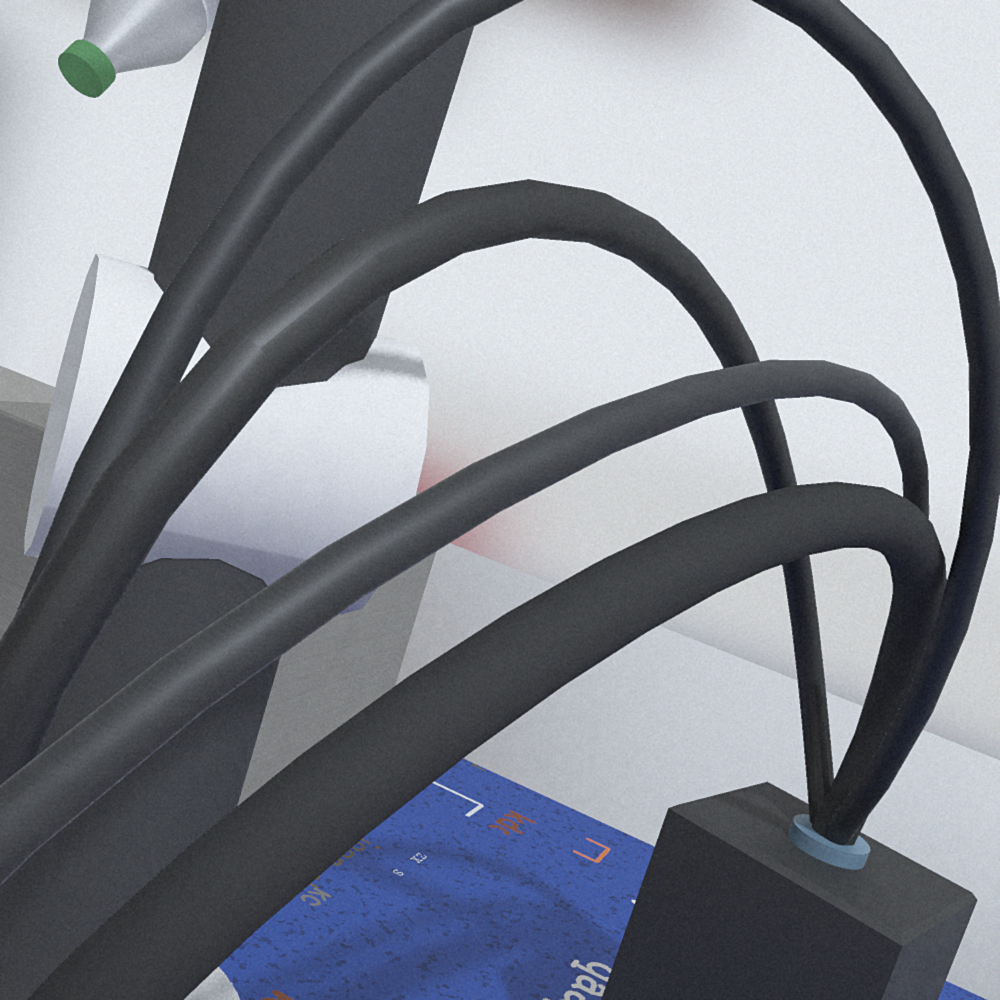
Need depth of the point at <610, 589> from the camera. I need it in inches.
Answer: 7.3 in.
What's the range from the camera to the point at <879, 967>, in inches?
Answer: 13.1 in.
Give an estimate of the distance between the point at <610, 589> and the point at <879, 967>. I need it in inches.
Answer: 8.1 in.
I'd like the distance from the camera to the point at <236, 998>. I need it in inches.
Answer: 13.8 in.
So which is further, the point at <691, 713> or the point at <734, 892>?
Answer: The point at <691, 713>.
